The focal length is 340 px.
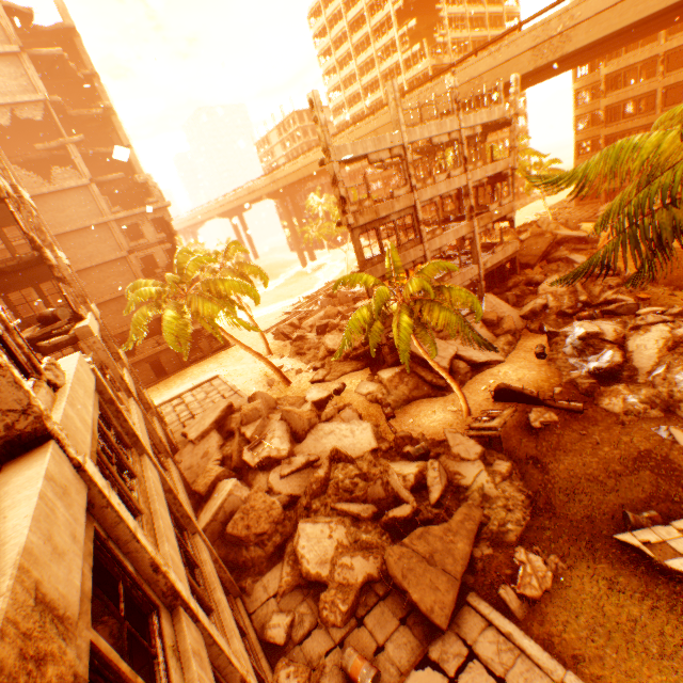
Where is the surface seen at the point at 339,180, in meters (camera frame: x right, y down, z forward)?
(-0.08, -7.94, 16.88)

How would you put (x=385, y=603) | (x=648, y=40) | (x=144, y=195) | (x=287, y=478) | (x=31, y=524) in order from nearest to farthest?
(x=31, y=524) → (x=385, y=603) → (x=287, y=478) → (x=144, y=195) → (x=648, y=40)

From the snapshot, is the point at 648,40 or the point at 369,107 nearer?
the point at 648,40

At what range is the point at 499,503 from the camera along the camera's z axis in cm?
1229

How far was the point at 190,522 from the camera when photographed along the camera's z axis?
32.4 feet

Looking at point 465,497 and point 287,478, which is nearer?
point 465,497

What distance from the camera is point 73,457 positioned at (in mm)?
3869

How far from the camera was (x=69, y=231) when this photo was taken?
94.4 feet

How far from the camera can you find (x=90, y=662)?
2678 mm

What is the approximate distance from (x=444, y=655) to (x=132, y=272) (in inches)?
1393

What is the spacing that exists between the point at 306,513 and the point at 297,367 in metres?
14.4

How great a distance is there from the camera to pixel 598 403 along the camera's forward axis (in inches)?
599

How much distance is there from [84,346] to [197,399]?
1557 cm

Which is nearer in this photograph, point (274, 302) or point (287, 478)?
point (287, 478)

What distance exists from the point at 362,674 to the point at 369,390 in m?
13.4

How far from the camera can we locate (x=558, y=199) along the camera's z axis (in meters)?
58.7

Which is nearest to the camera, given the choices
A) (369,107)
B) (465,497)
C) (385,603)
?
(385,603)

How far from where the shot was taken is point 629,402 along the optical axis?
14.4 metres

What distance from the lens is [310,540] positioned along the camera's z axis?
37.4ft

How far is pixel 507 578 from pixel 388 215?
16910 mm

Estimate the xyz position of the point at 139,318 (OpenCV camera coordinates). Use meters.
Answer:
(-12.44, -1.41, 21.00)

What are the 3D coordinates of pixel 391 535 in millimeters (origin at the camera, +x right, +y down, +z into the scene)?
(1679, 6554, 11555)

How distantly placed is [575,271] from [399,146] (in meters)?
14.4
